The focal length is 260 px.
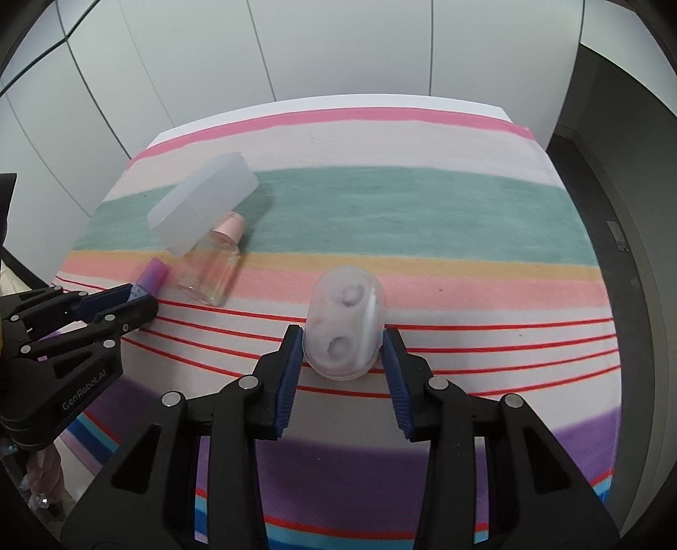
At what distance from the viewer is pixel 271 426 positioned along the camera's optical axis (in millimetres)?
62

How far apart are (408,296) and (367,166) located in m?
0.114

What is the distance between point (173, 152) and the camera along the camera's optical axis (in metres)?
0.272

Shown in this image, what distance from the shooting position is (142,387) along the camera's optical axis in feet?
0.412

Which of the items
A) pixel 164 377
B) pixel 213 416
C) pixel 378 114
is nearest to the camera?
pixel 213 416

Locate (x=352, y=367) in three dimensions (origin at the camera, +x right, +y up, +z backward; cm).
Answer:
(0.6, -4.6, -11.5)

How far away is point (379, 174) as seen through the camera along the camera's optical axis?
0.630 ft

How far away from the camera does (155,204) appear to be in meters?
0.218

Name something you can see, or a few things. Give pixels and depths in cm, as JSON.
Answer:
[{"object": "pink cap", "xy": [230, 226], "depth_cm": 15.3}]

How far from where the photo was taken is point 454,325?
12.8 cm

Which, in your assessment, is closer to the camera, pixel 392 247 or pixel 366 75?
pixel 392 247

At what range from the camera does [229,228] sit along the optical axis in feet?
0.496

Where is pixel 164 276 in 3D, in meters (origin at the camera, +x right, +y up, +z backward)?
(-0.134, -0.007, -0.167)

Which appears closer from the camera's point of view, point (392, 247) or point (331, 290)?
point (331, 290)

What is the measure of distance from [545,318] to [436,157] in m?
0.153

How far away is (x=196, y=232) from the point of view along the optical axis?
0.465 feet

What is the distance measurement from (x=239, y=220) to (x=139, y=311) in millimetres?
93

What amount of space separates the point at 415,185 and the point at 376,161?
0.136 ft
